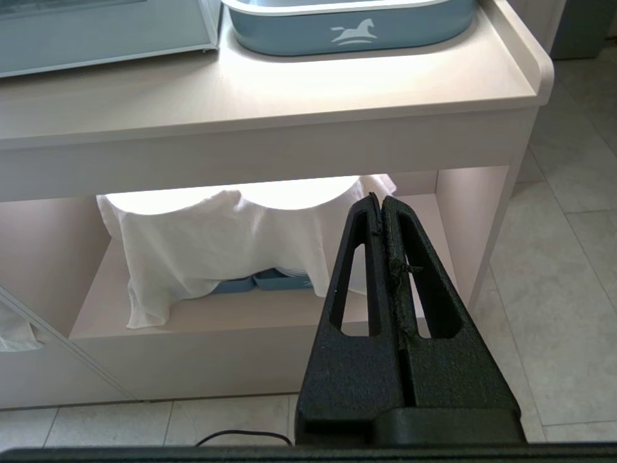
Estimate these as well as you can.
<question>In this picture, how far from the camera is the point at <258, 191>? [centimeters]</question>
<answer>74 centimeters.</answer>
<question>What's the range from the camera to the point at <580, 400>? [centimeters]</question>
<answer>104 centimeters.</answer>
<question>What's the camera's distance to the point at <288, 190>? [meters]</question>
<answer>0.74 meters.</answer>
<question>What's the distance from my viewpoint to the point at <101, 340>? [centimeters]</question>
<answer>91 centimeters.</answer>
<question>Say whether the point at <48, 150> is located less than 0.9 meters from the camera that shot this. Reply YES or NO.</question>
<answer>YES.</answer>
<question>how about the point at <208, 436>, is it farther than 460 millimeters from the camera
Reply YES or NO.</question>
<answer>YES.</answer>
